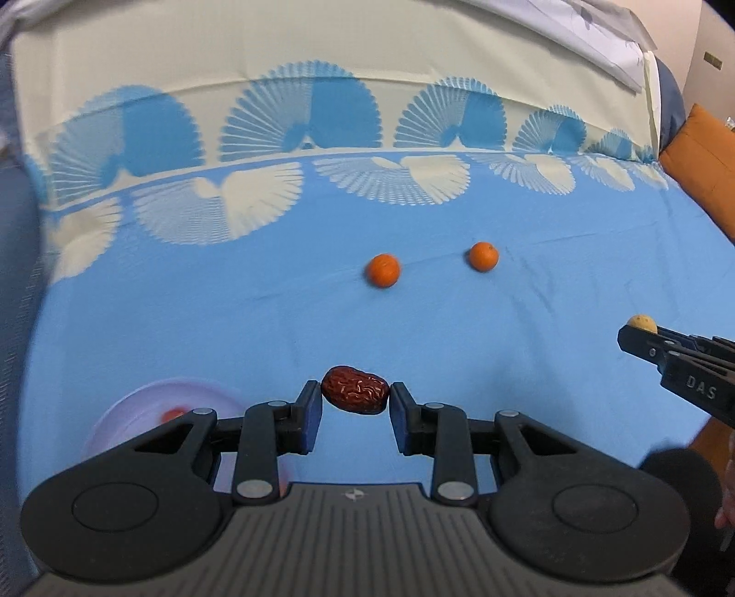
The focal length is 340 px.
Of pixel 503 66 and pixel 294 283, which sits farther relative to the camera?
pixel 503 66

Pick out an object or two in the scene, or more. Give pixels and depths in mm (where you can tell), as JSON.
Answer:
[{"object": "red fruit", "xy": [172, 414]}, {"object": "orange cushion", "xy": [703, 166]}, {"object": "wrinkled red date", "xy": [354, 390], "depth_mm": 139}, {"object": "pale plate", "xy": [137, 413], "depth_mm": 251}, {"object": "blue cloth", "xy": [275, 331], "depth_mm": 342}]

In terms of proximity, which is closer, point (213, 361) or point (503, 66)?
point (213, 361)

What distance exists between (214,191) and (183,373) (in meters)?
0.296

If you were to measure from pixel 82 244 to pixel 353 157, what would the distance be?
1.546 ft

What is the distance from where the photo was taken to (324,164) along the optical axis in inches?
20.66

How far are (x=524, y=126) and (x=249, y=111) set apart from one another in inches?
22.58

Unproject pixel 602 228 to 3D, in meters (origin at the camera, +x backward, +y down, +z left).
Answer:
(-0.502, -0.145, -0.455)

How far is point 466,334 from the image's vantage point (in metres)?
0.350

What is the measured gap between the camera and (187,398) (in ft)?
0.874

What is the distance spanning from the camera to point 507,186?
545 mm

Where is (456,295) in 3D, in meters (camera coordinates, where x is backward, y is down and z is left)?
(-0.384, -0.014, -0.114)

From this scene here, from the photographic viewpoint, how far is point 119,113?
0.350 metres

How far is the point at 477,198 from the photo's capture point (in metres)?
0.511

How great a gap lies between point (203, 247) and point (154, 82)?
0.273 meters

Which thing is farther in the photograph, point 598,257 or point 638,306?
point 598,257

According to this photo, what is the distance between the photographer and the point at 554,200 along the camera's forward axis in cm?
53.6

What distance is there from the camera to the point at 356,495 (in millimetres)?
59
